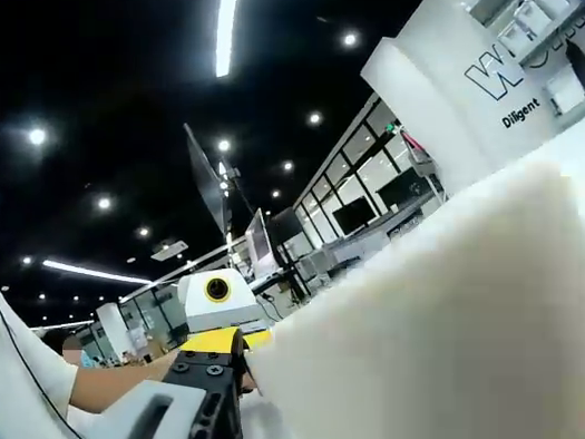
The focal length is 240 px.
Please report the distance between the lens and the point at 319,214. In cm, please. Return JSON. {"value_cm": 499.1}
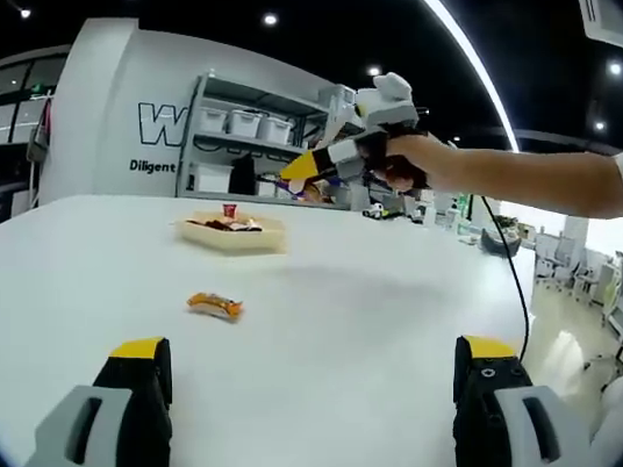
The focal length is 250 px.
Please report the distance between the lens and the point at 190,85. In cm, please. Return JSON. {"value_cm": 216.5}
